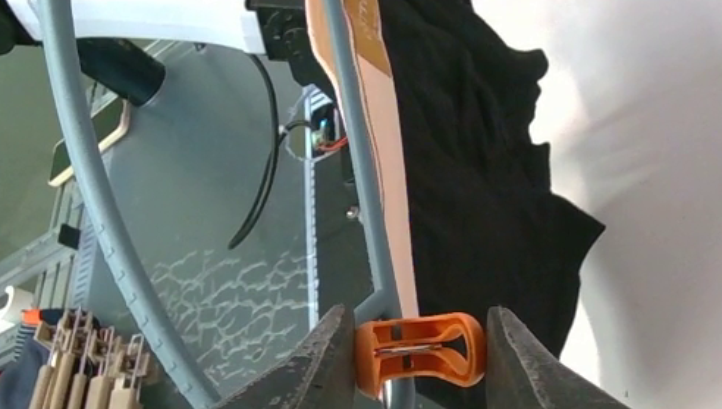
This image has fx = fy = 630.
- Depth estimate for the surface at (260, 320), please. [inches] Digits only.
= 22.5
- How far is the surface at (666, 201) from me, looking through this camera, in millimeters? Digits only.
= 393
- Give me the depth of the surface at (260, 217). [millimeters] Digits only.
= 637
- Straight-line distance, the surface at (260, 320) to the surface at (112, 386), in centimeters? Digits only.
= 15.8
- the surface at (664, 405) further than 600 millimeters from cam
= No
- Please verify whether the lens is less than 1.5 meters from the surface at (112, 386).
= Yes
